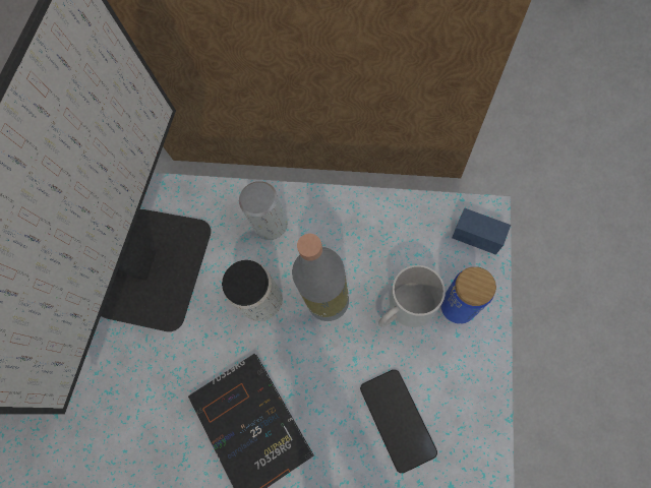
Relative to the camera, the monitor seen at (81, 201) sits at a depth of 667 millimetres.
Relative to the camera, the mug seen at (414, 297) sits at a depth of 856 millimetres.
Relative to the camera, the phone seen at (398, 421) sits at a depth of 786 millimetres.
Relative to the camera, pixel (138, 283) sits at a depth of 901 millimetres.
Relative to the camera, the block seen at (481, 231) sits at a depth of 836 millimetres.
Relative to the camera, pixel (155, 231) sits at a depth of 933 millimetres.
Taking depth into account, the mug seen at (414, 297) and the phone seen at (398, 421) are 210 millimetres apart.
